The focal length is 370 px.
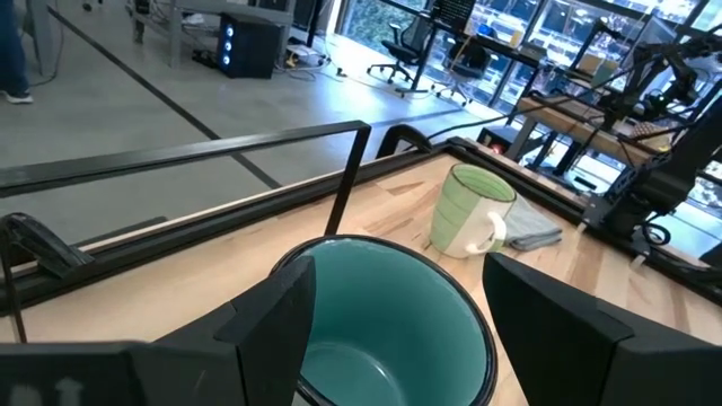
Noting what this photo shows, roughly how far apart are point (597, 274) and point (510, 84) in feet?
13.742

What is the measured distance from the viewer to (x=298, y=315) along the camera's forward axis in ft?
0.283

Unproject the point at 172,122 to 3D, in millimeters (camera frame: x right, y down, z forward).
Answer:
(-1208, -530, 2279)

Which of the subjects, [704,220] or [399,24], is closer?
[704,220]

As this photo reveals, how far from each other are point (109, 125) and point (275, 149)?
3.050 feet

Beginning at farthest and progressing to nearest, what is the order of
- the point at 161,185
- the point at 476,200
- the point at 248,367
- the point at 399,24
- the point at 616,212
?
the point at 399,24, the point at 161,185, the point at 616,212, the point at 476,200, the point at 248,367

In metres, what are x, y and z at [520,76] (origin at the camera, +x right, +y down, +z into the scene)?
(1.757, -1.472, 4.094)

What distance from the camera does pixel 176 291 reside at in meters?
0.312

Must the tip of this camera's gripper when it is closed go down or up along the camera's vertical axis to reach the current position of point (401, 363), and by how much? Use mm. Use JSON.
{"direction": "down", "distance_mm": 80}

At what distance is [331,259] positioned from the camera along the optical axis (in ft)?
0.672

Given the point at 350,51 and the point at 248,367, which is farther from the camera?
the point at 350,51

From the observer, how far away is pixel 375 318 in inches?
9.07

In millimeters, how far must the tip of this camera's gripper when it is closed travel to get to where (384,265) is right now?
105

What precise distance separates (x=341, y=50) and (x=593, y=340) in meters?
5.300

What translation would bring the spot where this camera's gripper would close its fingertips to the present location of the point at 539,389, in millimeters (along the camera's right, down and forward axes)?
(28, 20, -32)

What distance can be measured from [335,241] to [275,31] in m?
3.490

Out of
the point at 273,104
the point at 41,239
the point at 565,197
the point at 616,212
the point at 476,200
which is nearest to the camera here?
the point at 41,239

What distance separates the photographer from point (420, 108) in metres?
4.231

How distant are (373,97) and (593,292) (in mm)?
3799

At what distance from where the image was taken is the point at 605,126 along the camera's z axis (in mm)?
1908

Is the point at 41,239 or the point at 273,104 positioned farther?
the point at 273,104

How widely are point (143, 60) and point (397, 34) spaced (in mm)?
2860

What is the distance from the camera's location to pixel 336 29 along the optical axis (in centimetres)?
491.2

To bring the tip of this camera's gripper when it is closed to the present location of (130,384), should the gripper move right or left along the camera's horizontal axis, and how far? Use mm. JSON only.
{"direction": "left", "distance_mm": 33}

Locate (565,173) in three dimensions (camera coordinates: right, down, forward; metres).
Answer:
(1.817, -0.304, 3.285)

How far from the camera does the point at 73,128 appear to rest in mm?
1908

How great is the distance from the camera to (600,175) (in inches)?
129.62
